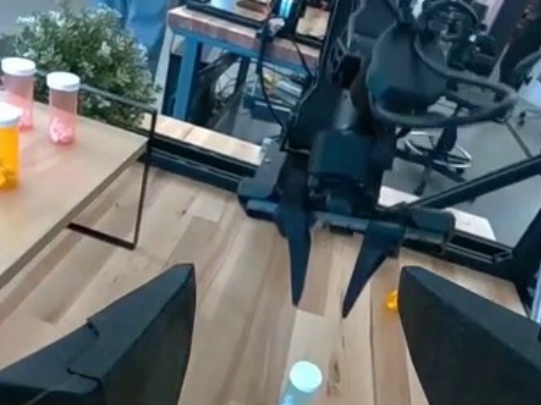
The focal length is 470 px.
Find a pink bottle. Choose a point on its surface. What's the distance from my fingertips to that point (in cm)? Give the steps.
Where the fingertips would meet: at (307, 288), depth: about 11.0 cm
Pink bottle: at (64, 82), depth: about 40.2 cm
Ahead = object depth - fingertip depth = 40.2 - 11.0 = 29.2 cm
Right of the fingertips: about -18.3 cm
Down from the fingertips: about -12.6 cm
Straight-line distance = sqrt(ahead^2 + right^2 + down^2) = sqrt(29.2^2 + (-18.3)^2 + (-12.6)^2) = 36.7 cm
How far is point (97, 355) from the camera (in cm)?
6.3
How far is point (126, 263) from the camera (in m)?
0.534
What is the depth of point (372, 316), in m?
0.562
